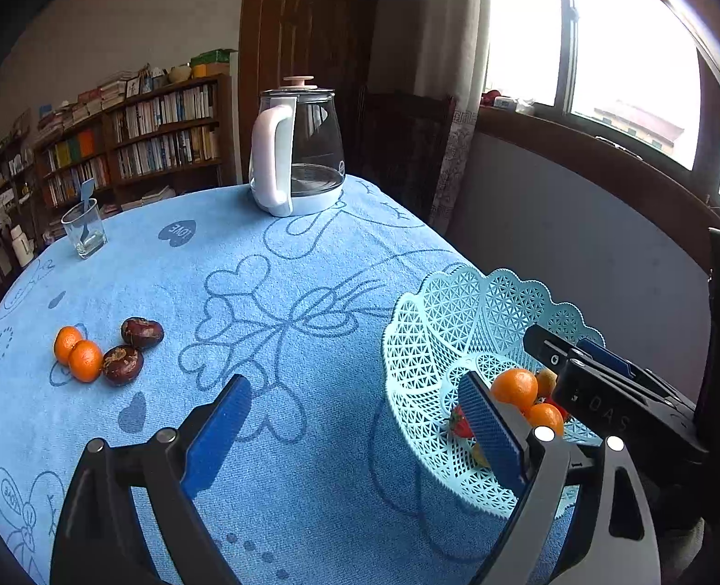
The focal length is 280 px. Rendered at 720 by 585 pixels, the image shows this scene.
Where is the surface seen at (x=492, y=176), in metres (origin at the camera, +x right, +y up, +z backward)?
(0.466, 0.409, -0.861)

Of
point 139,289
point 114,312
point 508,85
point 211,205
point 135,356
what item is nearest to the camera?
point 135,356

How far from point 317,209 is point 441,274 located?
0.807 ft

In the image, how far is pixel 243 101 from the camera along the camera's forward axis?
1.347 metres

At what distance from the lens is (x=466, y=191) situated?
101.7 cm

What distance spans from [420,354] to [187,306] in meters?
0.224

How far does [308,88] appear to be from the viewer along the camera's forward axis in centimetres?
31.6

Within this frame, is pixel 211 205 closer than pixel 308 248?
No

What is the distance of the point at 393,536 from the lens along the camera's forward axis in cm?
12.1

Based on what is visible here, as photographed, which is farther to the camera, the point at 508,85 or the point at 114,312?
the point at 508,85

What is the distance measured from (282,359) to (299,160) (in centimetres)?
27.6

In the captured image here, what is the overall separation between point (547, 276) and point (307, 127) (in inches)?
28.92

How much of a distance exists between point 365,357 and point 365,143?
1.411 metres

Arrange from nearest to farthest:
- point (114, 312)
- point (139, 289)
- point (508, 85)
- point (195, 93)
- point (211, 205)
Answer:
point (114, 312), point (139, 289), point (211, 205), point (508, 85), point (195, 93)

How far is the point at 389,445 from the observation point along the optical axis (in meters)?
0.172

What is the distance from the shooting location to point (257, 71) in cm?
124.4

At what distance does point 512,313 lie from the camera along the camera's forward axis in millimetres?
245

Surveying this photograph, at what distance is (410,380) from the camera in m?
0.191

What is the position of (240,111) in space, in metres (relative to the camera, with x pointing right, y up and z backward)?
(-0.734, 1.130, -1.386)

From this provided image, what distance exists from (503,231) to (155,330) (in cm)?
96.6

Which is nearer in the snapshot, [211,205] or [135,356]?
[135,356]

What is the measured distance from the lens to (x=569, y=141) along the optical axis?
20.41 inches

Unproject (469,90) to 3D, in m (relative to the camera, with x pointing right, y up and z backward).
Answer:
(0.396, 0.727, -0.768)
